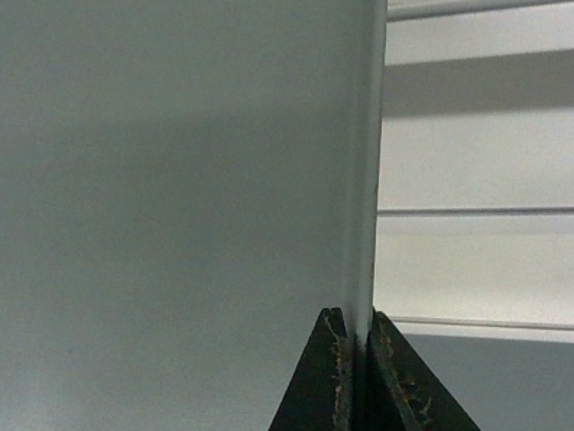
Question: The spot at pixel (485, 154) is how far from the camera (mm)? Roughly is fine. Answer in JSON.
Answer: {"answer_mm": 577}

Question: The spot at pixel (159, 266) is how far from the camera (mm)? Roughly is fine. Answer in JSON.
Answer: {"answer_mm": 128}

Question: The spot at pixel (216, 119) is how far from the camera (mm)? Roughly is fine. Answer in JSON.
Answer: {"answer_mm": 135}

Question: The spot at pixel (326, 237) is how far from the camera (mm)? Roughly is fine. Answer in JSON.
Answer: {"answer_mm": 115}

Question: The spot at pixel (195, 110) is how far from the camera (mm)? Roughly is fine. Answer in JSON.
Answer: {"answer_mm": 139}

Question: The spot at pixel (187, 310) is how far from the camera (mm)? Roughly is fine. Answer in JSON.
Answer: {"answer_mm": 122}

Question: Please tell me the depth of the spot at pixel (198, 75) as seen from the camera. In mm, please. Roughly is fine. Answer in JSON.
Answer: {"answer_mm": 141}

